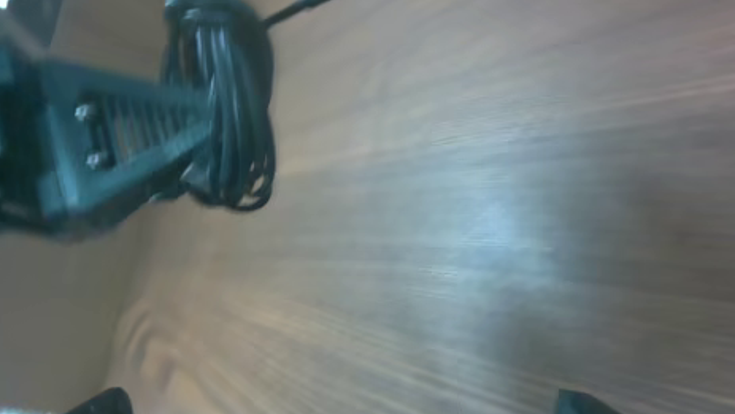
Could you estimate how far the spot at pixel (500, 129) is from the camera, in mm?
318 millimeters
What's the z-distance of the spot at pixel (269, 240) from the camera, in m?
0.519 meters
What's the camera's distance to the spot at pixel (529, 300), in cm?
26.9 centimeters
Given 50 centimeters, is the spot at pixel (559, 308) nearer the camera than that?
yes
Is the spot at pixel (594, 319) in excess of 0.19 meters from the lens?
yes
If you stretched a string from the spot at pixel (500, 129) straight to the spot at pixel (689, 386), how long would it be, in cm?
17.1 centimeters
